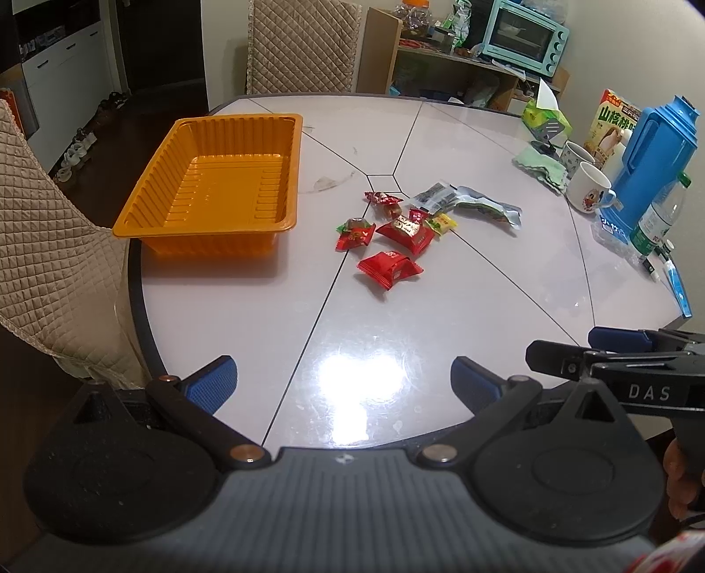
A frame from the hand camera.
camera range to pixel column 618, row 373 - 105 millimeters
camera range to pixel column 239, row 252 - 372 millimeters
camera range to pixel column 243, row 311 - 340 millimeters
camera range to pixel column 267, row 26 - 942 millimeters
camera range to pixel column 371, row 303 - 365 millimeters
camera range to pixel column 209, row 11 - 968 millimeters
